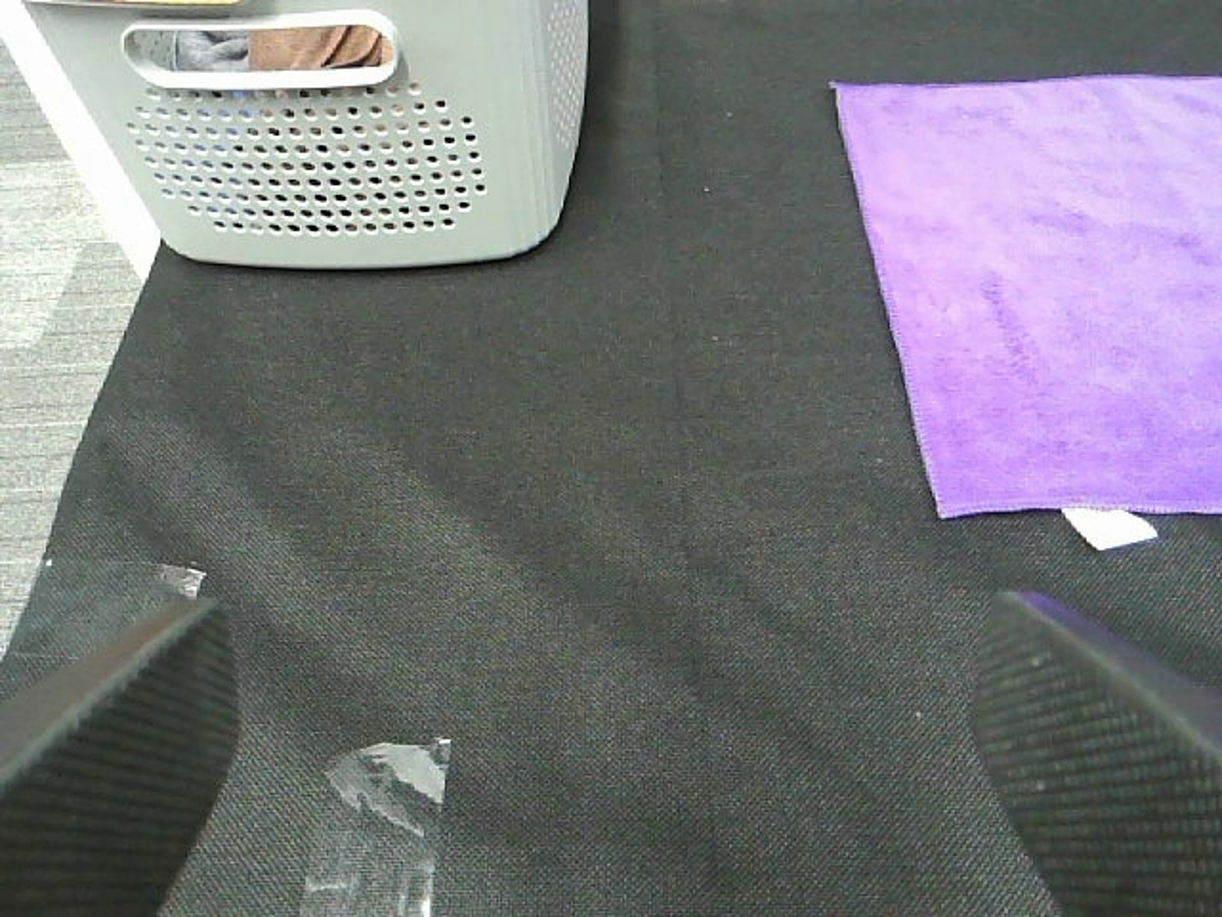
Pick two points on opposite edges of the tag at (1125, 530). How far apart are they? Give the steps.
True span ≈ 3.3 cm
Edge pixels: (1075, 530), (1156, 530)
Apparent span = 1156 − 1075 = 81 px
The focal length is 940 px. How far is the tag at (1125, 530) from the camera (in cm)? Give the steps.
Distance from the camera = focal length × true span ÷ apparent span = 940 × 3.3 ÷ 81 = 38.3 cm
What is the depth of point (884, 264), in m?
0.511
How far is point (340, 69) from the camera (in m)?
0.412
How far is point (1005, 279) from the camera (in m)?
0.501
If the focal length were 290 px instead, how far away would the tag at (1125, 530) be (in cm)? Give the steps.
Distance from the camera = focal length × true span ÷ apparent span = 290 × 3.3 ÷ 81 = 11.8 cm
